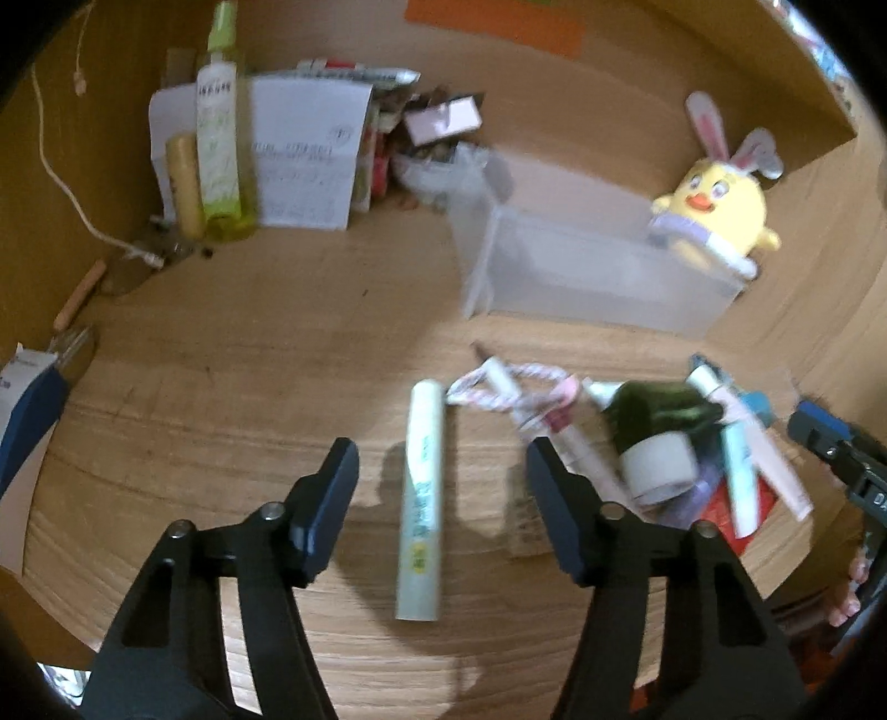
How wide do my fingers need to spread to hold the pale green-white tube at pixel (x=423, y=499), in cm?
1.6 centimetres
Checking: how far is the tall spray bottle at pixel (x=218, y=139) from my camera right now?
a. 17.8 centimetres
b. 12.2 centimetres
a.
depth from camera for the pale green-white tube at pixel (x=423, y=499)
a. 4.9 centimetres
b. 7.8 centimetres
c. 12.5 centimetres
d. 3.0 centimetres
c.
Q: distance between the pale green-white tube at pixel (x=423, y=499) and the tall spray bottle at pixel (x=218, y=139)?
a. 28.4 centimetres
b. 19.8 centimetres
a.
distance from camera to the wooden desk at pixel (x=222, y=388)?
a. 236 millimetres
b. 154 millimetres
b.
